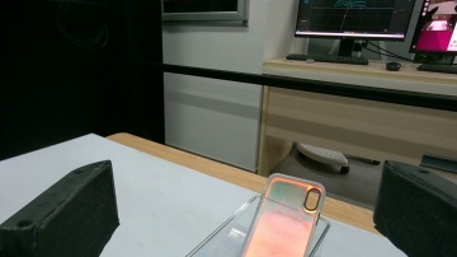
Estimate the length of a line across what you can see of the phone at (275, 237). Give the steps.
True size ~ 6.9 cm
Opposite edges: (250, 229), (307, 248)
Size in pixels = sqrt((307 - 250)**2 + (248 - 229)**2) = 60 px
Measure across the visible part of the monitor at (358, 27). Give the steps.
True size ~ 58.6 cm
Opposite edges: (296, 27), (406, 27)
Size in pixels = 406 - 296 = 110 px
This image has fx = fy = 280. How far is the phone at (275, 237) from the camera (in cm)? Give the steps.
Distance = focal length * true size / size in pixels = 280 * 6.9 / 60 = 32.2 cm
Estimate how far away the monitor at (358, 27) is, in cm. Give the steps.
Distance = focal length * true size / size in pixels = 280 * 58.6 / 110 = 149.2 cm
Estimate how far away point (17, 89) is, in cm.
125.7
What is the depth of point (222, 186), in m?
0.522
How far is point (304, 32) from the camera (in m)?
1.696
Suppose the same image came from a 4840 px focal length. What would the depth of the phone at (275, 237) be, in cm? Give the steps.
Distance = focal length * true size / size in pixels = 4840 * 6.9 / 60 = 556.6 cm
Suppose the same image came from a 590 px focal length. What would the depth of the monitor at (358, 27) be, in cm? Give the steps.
Distance = focal length * true size / size in pixels = 590 * 58.6 / 110 = 314.3 cm
